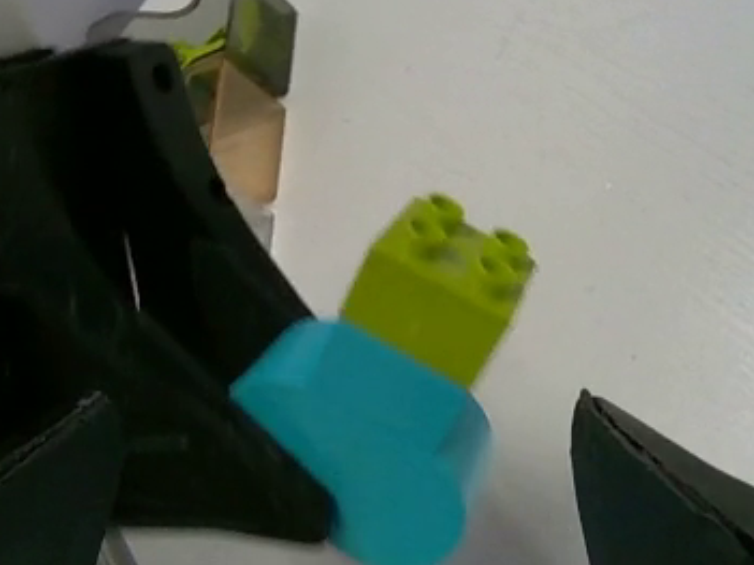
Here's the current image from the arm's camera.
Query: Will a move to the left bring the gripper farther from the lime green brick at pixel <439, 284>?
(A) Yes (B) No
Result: A
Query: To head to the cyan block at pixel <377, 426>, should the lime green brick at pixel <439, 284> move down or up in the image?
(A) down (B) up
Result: A
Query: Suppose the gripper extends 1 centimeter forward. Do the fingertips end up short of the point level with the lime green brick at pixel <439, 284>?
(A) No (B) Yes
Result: B
